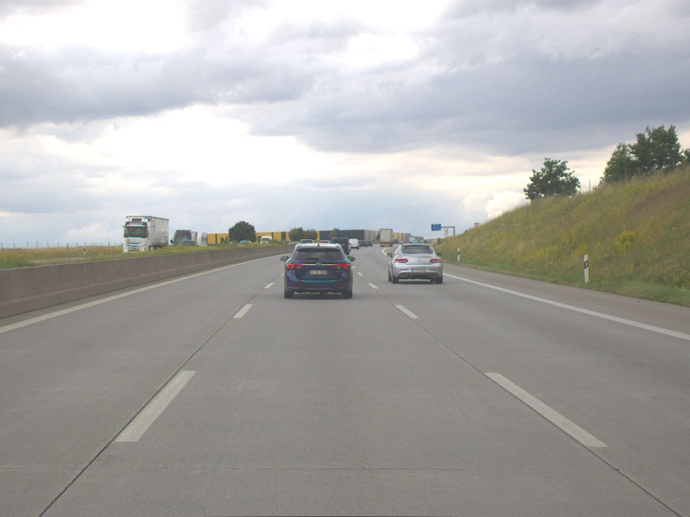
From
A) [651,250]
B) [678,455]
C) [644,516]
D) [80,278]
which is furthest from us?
[651,250]

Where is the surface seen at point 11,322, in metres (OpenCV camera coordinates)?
(-5.86, 1.13, 25.89)

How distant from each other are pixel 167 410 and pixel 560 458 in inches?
159

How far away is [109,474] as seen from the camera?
9.42m

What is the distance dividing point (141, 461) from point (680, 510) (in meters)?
3.64

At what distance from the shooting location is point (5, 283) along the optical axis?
27.7 metres

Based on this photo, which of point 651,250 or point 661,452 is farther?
point 651,250

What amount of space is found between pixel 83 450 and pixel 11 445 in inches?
23.4

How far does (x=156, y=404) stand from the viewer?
1338 cm

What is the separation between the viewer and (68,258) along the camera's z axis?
3640cm

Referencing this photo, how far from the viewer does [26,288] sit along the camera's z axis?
29.6 m

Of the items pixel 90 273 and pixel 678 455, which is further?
pixel 90 273

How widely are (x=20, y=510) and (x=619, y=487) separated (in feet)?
11.8

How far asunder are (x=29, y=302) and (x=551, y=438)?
19.8 metres

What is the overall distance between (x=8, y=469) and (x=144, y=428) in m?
2.10

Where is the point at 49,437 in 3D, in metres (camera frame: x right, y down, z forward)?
(-2.22, 1.34, 11.09)

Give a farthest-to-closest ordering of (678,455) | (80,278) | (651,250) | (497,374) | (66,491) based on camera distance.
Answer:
1. (651,250)
2. (80,278)
3. (497,374)
4. (678,455)
5. (66,491)

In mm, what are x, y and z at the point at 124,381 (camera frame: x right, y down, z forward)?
(-2318, 1283, 15521)

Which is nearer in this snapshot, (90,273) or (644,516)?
(644,516)

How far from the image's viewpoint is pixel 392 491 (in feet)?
29.1

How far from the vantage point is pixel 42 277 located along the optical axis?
31354mm

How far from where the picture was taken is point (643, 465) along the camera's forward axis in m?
9.98

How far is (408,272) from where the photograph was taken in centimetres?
5095
